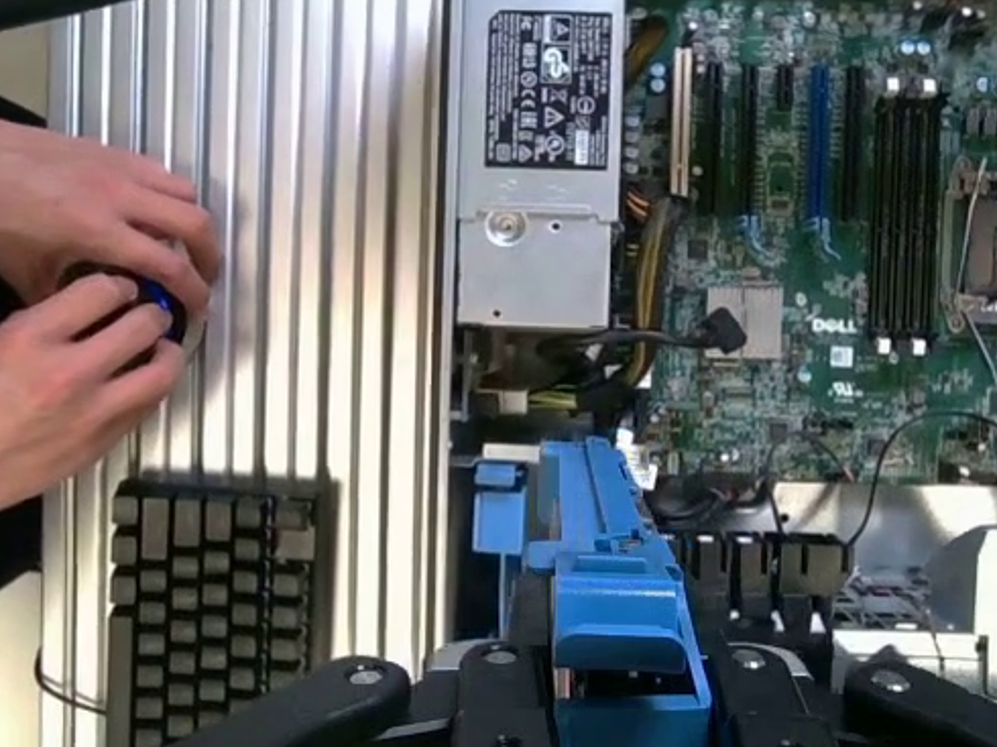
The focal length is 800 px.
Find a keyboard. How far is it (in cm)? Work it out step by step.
Location: (212, 566)
Edge pixels: (110, 628), (312, 635)
Apparent span = √((312 − 110)² + (635 − 628)²) = 202 px
Physical span ≈ 11.9 cm
Distance from the camera = focal length × physical span ÷ apparent span = 800 × 11.9 ÷ 202 = 47.1 cm
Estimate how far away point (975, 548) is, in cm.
40.1
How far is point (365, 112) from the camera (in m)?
0.495
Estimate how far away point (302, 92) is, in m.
0.496
